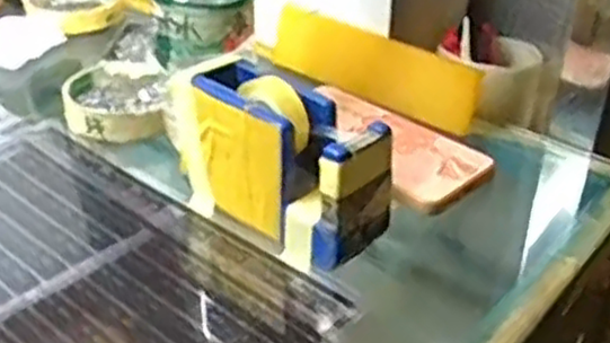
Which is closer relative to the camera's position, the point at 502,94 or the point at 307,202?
the point at 307,202

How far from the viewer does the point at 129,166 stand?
1.799 feet

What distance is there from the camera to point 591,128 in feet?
1.918

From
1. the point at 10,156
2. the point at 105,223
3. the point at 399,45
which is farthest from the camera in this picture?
the point at 399,45

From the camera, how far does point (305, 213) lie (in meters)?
0.453

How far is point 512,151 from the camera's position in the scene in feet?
1.940

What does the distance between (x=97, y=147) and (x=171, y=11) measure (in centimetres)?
12.6

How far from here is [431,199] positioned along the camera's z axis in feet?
1.662

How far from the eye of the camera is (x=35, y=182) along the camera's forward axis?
1.739 ft

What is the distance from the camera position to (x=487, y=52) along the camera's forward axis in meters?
0.667

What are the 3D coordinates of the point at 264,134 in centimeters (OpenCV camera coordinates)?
(-2.2, -2.0, 44.1)

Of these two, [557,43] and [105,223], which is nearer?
[105,223]

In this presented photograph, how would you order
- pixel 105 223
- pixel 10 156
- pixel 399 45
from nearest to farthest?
pixel 105 223 → pixel 10 156 → pixel 399 45

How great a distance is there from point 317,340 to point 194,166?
0.153m

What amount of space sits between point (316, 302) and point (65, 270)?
0.142 meters

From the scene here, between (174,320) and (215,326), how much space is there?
2.2 centimetres

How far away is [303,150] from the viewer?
0.455 m

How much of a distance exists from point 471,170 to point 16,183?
0.298 m

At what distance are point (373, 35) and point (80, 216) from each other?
268mm

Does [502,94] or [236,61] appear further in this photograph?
[502,94]

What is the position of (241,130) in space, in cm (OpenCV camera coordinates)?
(-3.5, -2.3, 45.2)

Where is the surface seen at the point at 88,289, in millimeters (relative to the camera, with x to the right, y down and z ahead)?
(-116, 64, 438)

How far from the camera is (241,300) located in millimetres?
429
